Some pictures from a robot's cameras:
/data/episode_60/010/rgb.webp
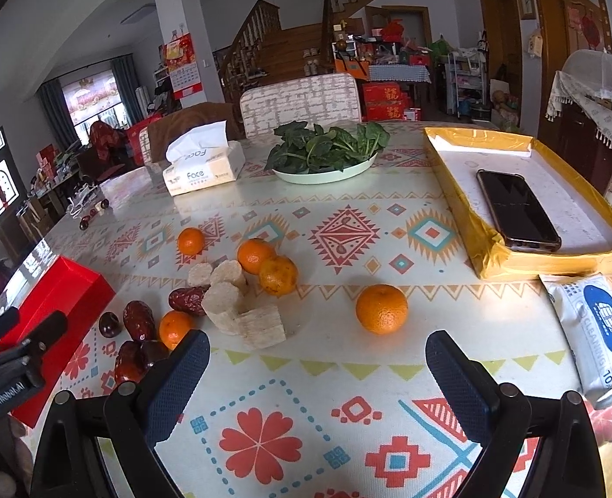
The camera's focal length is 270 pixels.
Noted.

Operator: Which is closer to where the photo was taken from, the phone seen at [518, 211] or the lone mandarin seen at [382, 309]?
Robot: The lone mandarin
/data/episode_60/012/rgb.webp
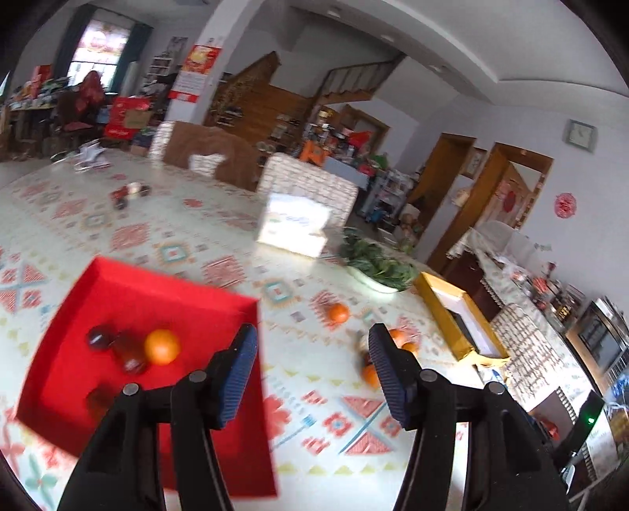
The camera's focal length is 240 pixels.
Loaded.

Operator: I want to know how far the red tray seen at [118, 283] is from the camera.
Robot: Roughly 0.237m
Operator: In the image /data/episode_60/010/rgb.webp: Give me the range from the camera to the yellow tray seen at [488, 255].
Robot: Roughly 0.173m
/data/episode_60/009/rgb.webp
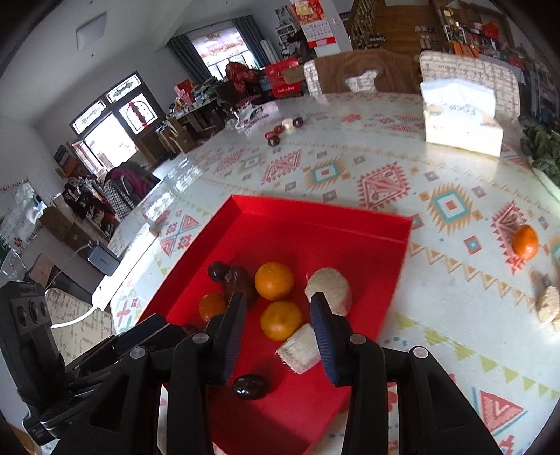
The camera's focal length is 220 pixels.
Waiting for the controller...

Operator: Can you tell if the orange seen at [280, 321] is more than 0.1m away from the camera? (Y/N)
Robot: Y
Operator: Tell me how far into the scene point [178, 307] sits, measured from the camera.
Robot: Roughly 0.244m
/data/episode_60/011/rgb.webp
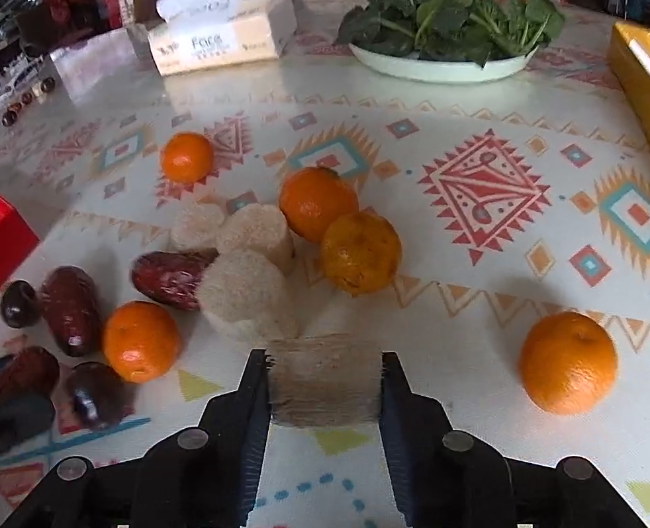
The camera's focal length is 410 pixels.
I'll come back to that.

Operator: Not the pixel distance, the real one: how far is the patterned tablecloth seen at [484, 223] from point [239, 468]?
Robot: Roughly 0.160m
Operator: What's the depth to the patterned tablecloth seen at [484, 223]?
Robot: Roughly 0.187m
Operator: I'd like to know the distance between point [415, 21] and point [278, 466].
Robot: Roughly 0.318m
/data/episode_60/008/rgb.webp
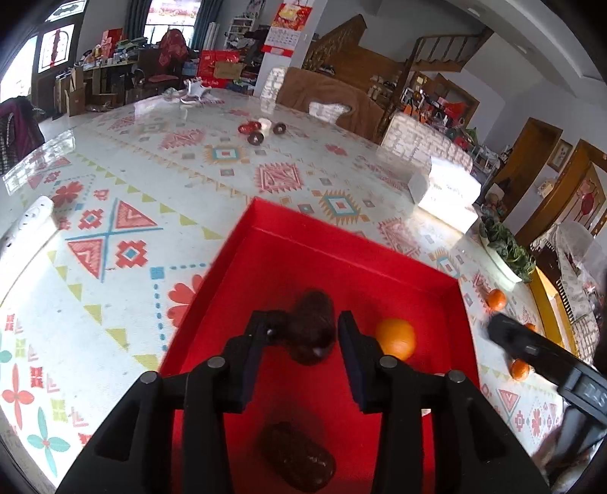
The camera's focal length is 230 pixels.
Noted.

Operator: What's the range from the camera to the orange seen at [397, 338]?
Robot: Roughly 0.141m
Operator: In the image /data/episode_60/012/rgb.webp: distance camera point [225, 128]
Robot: Roughly 2.998m
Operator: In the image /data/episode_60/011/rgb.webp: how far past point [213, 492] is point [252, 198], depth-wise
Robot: Roughly 0.159m
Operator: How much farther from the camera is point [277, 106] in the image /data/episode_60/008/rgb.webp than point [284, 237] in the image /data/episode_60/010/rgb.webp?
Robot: 0.302m
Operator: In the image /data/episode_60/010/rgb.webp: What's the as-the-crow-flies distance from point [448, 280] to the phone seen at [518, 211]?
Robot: Roughly 0.138m
